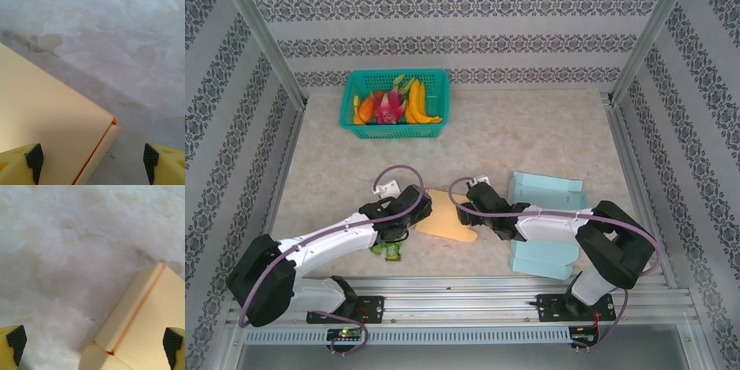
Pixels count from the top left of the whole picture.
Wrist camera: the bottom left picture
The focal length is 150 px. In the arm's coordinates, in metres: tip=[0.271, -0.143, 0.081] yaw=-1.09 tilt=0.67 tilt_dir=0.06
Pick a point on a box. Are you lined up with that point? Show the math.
Box: at (166, 312)
Spot straight below the gripper: (74, 320)
Gap right in the image: about 0.079 m
Gap up in the image: about 0.009 m
Image right, in the arm's axes = (cos(yaw), sin(yaw)) = (cos(-1.09), sin(-1.09)) = (0.462, -0.887)
Image up, in the arm's axes = (-sin(yaw), cos(yaw)) = (0.887, 0.462)
Move = gap right * image right + gap up * image up = 0.079 * (0.462, -0.887) + 0.009 * (0.887, 0.462) = (0.044, -0.066) m
Goal = tip + move = (0.271, -0.143) + (0.044, -0.066) = (0.315, -0.209) m
Length of the move = sqrt(0.044^2 + (-0.066)^2) = 0.079 m
Lined up (within 0.02 m)? 0.079 >= 0.02, so no
